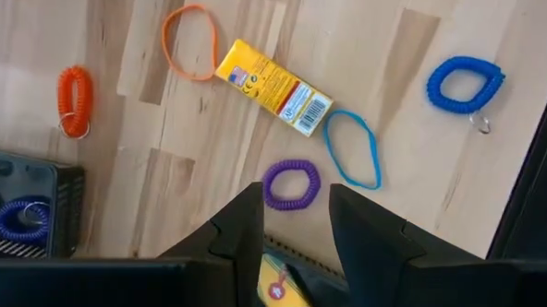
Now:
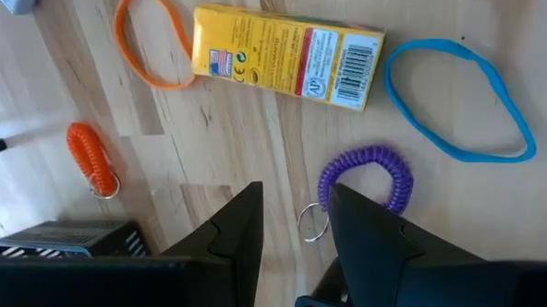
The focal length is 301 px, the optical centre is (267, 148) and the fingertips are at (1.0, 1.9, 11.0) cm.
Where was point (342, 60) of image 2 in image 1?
[309, 105]
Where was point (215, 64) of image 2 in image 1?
[234, 76]
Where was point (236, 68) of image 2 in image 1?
[247, 83]
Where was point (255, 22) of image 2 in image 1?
[270, 64]
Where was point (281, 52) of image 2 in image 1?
[278, 86]
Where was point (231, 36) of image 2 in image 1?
[253, 64]
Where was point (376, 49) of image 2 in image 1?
[327, 107]
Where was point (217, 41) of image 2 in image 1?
[242, 63]
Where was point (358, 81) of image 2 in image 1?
[313, 119]
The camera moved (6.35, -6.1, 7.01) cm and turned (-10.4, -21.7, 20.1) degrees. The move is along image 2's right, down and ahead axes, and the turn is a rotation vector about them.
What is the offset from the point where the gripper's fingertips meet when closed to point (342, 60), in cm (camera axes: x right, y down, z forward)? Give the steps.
In image 1: (309, 105)
Lens distortion: small
Without the rotation = (309, 105) rotated by (10.4, 21.7, -20.1) degrees = (409, 1)
Shift in x = 409 - 342 = 67 px
Pixels from centre = 409 - 267 = 142 px
Depth = (focal length * move right - pixels from centre * move ahead) / shift = (301 * 6.35 - 142 * 7.01) / 67 = (1911.35 - 995.42) / 67 = 915.93 / 67 = 13.7 cm
Right of the camera = (x - centre x) * depth / focal length = (342 - 267) * 13.7 / 301 = 3.4 cm
Down from the camera = (y - centre y) * depth / focal length = (60 - 148) * 13.7 / 301 = -4.0 cm
From the fingertips = (right, down, depth) - fingertips = (3.4, -4.0, 13.7) - (1.0, 1.9, 11.0) = (2.4, -5.9, 2.7) cm
Between the fingers? no
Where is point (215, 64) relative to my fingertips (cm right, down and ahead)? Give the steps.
In image 1: (234, 76)
Lens distortion: small
Without the rotation = (234, 76) rotated by (10.4, 21.7, -20.1) degrees = (314, 10)
Shift in x = 314 - 215 = 99 px
Pixels from centre = 314 - 267 = 47 px
Depth = (focal length * move right - pixels from centre * move ahead) / shift = (301 * 6.35 - 47 * 7.01) / 99 = (1911.35 - 329.47) / 99 = 1581.88 / 99 = 16.0 cm
Right of the camera = (x - centre x) * depth / focal length = (215 - 267) * 16.0 / 301 = -2.8 cm
Down from the camera = (y - centre y) * depth / focal length = (64 - 148) * 16.0 / 301 = -4.5 cm
From the fingertips = (right, down, depth) - fingertips = (-2.8, -4.5, 16.0) - (1.0, 1.9, 11.0) = (-3.8, -6.4, 5.0) cm
Between the fingers? no
